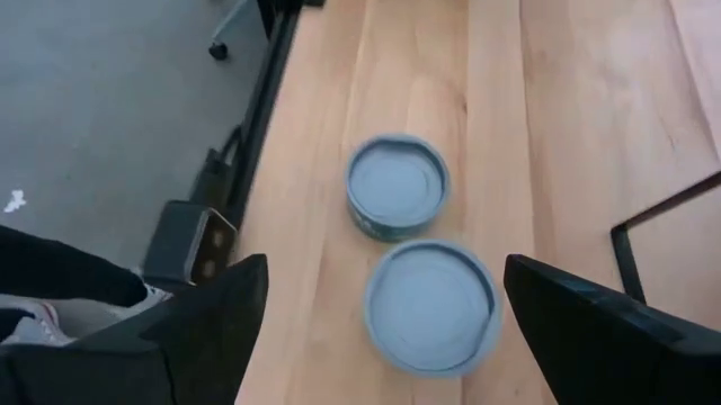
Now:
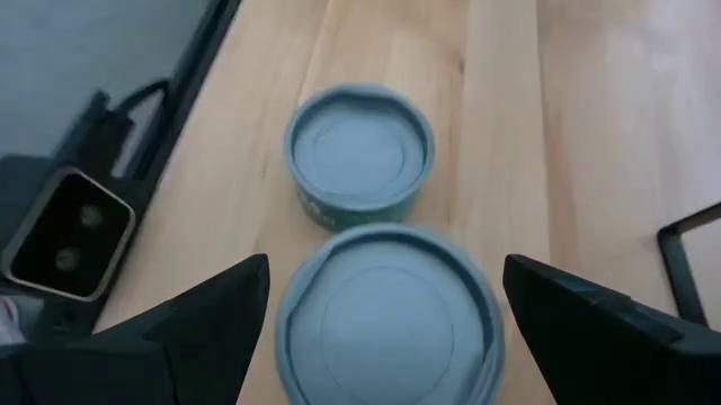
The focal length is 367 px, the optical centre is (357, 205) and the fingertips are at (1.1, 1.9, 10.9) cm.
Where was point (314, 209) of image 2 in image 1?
[367, 226]
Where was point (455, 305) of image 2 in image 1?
[469, 288]
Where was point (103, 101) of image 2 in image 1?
[213, 155]
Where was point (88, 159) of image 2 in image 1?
[211, 198]
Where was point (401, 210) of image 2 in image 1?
[427, 224]
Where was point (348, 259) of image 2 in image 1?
[402, 263]
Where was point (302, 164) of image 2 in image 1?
[357, 194]
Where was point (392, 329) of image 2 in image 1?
[431, 305]
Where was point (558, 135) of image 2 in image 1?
[540, 159]
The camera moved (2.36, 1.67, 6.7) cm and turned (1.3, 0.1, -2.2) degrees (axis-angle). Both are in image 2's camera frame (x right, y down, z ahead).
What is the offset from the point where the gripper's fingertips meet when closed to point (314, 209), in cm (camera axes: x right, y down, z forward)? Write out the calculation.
Same point in image 1: (367, 226)
Lens distortion: small
With the camera's turn undone = (367, 226) rotated by (-1.3, -0.1, 2.2) degrees = (365, 235)
Parallax in x = 365 - 314 = 51 px
Pixels from centre = 365 - 357 = 8 px
Depth = (focal length * move right - pixels from centre * move ahead) / parallax = (367 * 2.36 - 8 * 6.7) / 51 = (866.12 - 53.6) / 51 = 812.52 / 51 = 15.9 cm
Right of the camera = (x - centre x) * depth / focal length = (314 - 357) * 15.9 / 367 = -1.9 cm
Down from the camera = (y - centre y) * depth / focal length = (209 - 205) * 15.9 / 367 = 0.2 cm
From the fingertips = (right, down, depth) - fingertips = (-1.9, 0.2, 15.9) - (1.1, 1.9, 10.9) = (-3.0, -1.7, 5.0) cm
Between the fingers? no
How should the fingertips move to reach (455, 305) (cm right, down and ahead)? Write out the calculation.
Same point in image 1: (469, 288)
Lens distortion: small, but the point shifts too little to triangulate reliably
Depth: about 11.0 cm
Right of the camera = (x - centre x) * depth / focal length = (455 - 357) * 11.0 / 367 = 2.9 cm
Down from the camera = (y - centre y) * depth / focal length = (305 - 205) * 11.0 / 367 = 3.0 cm
From the fingertips = (right, down, depth) - fingertips = (2.9, 3.0, 11.0) - (1.1, 1.9, 10.9) = (1.8, 1.1, 0.1) cm
Between the fingers? maybe
